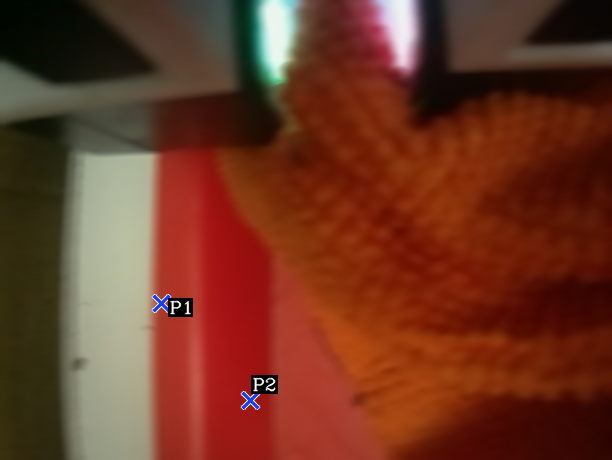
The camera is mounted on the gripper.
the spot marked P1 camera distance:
2.9 inches.
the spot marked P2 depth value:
3.0 inches.
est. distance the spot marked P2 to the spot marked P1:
1.0 inches.
